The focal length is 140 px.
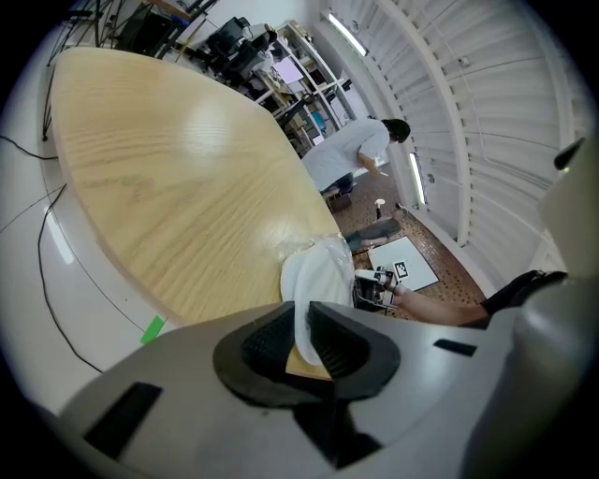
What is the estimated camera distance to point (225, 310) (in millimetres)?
81

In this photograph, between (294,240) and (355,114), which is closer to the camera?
(294,240)

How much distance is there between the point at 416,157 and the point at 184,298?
3.56 m

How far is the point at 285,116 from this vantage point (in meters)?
1.60

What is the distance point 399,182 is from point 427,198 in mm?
902

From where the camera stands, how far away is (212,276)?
84mm

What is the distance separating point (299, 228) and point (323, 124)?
334.6 cm

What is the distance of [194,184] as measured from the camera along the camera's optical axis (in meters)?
0.09

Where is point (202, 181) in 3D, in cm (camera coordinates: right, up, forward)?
(-8.2, 4.5, 10.1)

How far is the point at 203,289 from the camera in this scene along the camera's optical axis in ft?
0.24

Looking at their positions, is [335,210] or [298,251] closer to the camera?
[298,251]

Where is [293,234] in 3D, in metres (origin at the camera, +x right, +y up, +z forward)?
(-0.011, 0.000, 0.213)

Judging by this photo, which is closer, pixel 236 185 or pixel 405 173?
pixel 236 185

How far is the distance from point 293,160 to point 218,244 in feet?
1.33

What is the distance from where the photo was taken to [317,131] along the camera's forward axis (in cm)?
256.2

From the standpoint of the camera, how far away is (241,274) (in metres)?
0.11

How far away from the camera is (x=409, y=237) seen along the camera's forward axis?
2914mm
